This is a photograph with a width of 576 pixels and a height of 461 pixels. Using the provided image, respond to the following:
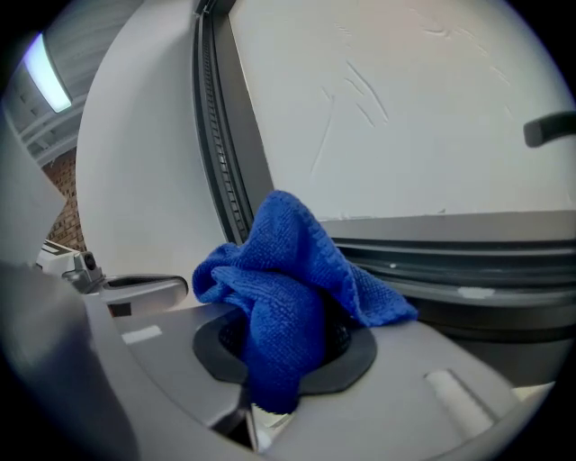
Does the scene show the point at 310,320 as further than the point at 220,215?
No

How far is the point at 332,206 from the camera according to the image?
0.16 m

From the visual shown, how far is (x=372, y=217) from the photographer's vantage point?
12.7 cm

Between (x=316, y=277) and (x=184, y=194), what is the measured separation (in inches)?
11.05

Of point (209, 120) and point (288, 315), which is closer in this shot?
point (288, 315)

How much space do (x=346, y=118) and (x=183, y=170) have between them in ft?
0.95

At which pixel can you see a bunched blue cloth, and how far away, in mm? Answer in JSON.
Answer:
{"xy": [283, 297], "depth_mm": 63}

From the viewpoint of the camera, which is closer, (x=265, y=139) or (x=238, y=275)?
(x=238, y=275)

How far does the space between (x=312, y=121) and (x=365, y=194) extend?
0.10 metres

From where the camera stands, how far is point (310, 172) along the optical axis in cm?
16.6

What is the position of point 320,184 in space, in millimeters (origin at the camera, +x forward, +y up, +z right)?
(161, 54, 39)

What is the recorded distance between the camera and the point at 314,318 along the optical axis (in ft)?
0.22

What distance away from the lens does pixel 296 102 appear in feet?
0.46

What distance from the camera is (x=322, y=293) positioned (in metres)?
0.08

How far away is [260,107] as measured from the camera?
0.19m

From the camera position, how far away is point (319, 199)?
171mm

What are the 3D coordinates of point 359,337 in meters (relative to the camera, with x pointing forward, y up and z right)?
(0.047, -0.050, 0.032)

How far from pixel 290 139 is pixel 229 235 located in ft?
0.64
